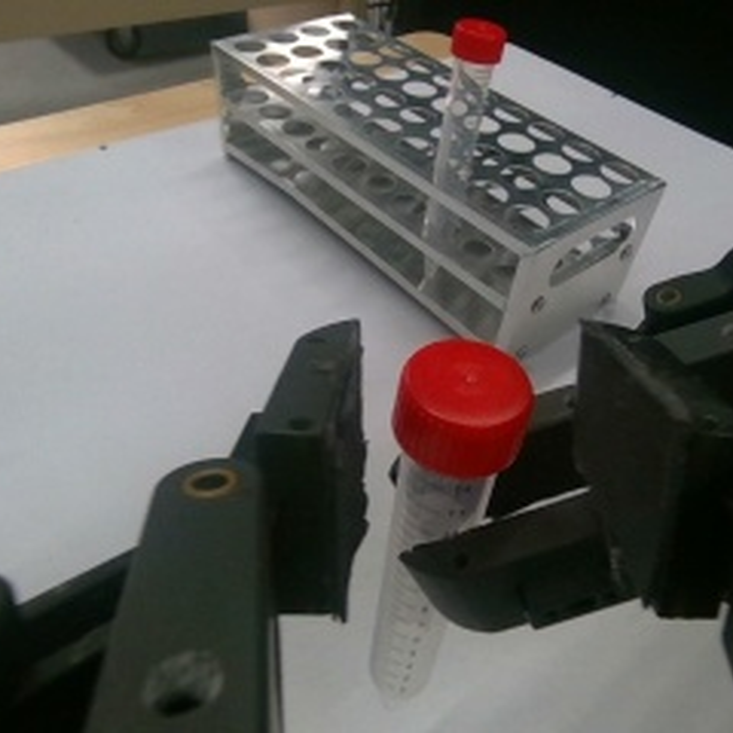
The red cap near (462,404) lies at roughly 9.8cm from the camera.
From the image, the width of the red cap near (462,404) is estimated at 2.0cm.
